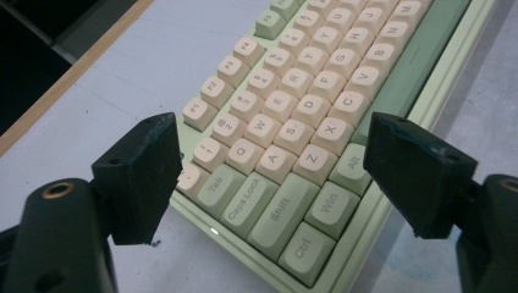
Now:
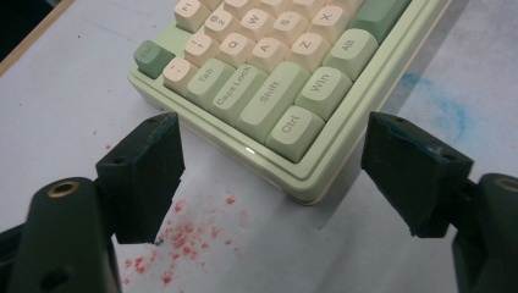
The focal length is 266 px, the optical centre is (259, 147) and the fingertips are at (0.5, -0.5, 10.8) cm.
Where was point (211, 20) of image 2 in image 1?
[219, 123]
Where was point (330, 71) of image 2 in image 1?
[338, 190]
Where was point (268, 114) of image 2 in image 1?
[279, 235]
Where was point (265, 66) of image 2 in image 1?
[275, 177]
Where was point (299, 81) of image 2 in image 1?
[309, 196]
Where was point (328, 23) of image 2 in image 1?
[333, 137]
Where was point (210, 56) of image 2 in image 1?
[220, 162]
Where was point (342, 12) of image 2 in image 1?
[346, 126]
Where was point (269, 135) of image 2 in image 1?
[281, 257]
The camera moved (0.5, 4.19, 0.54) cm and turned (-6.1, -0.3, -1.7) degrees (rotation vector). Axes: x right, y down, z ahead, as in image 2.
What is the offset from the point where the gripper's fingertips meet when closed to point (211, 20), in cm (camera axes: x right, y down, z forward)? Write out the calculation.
Match in image 1: (219, 123)
Lens distortion: small
With the camera's turn undone = (219, 123) rotated by (6.1, 0.3, 1.7) degrees = (221, 93)
Disparity in y = 93 - 20 = 73 px
Pixels from centre = 93 - 147 = -54 px
Depth = (focal length * move down - pixels from centre * move ahead) / disparity = (266 * 4.19 - (-54) * 0.54) / 73 = (1114.54 - (-29.16)) / 73 = 1143.7 / 73 = 15.7 cm
Right of the camera = (x - centre x) * depth / focal length = (211 - 259) * 15.7 / 266 = -2.8 cm
Down from the camera = (y - centre y) * depth / focal length = (20 - 147) * 15.7 / 266 = -7.5 cm
From the fingertips = (right, down, depth) - fingertips = (-2.8, -7.5, 15.7) - (0.5, -0.5, 10.8) = (-3.3, -7.0, 4.9) cm
Would closing now pinch that exact spot? no
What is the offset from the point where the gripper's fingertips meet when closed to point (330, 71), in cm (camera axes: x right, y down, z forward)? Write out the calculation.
Match in image 1: (338, 190)
Lens distortion: small
With the camera's turn undone = (338, 190) rotated by (6.1, 0.3, 1.7) degrees = (338, 164)
Disparity in y = 164 - 71 = 93 px
Pixels from centre = 164 - 147 = 17 px
Depth = (focal length * move down - pixels from centre * move ahead) / disparity = (266 * 4.19 - 17 * 0.54) / 93 = (1114.54 - 9.18) / 93 = 1105.36 / 93 = 11.9 cm
Right of the camera = (x - centre x) * depth / focal length = (330 - 259) * 11.9 / 266 = 3.2 cm
Down from the camera = (y - centre y) * depth / focal length = (71 - 147) * 11.9 / 266 = -3.4 cm
From the fingertips = (right, down, depth) - fingertips = (3.2, -3.4, 11.9) - (0.5, -0.5, 10.8) = (2.7, -2.9, 1.1) cm
Would closing now pinch that exact spot? no
